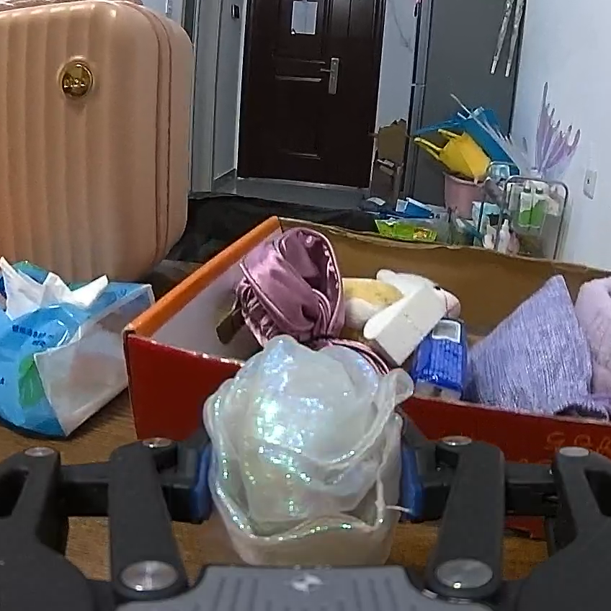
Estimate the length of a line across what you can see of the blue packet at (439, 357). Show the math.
Actual size ≈ 2.6 cm
Opposite edges: (414, 355), (466, 361)
Size in pixels = √((466 − 414)² + (361 − 355)²) = 52 px
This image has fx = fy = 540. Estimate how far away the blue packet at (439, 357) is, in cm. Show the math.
Distance from the camera = focal length × actual size / size in pixels = 540 × 2.6 / 52 = 27.0 cm
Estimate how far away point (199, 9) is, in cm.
347.7
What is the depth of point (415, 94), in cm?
272.4
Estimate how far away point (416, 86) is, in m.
2.71
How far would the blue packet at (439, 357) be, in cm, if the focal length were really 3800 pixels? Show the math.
Distance from the camera = focal length × actual size / size in pixels = 3800 × 2.6 / 52 = 190.0 cm
